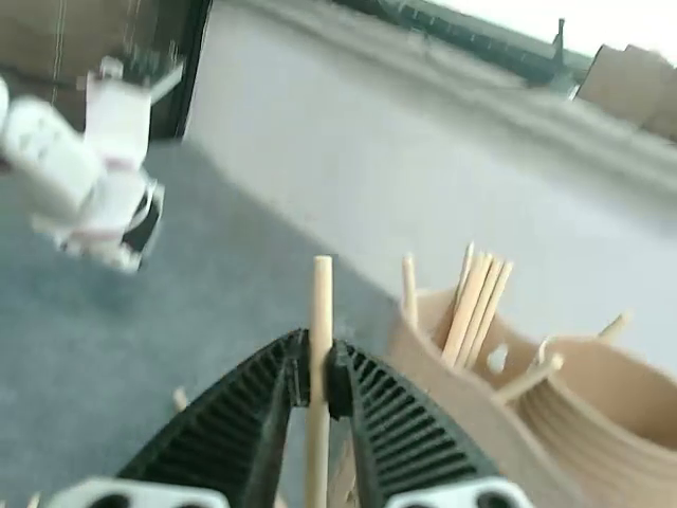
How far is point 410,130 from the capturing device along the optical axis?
52.7 cm

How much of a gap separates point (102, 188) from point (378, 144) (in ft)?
1.191

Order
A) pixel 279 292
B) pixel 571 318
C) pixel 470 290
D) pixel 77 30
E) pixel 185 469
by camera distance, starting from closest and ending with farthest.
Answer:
pixel 185 469 → pixel 470 290 → pixel 571 318 → pixel 279 292 → pixel 77 30

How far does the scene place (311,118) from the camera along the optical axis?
60.3cm

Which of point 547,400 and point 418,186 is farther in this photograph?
point 418,186

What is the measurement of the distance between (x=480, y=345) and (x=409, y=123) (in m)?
0.316

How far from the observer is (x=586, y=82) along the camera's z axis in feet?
1.318

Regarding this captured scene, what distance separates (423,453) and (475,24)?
0.864 metres

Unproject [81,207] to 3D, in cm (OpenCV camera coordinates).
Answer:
(-13.2, -2.3, 23.6)

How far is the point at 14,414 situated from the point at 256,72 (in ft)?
1.625

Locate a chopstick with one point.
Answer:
(319, 307)

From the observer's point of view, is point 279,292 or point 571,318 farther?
point 279,292

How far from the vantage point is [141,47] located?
0.635m

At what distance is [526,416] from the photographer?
0.649 ft

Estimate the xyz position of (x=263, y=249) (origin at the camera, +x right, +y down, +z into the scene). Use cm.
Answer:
(-10.6, -0.6, 58.2)

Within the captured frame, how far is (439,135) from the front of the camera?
509 millimetres

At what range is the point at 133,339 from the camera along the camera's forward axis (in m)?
0.381

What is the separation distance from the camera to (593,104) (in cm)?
40.1
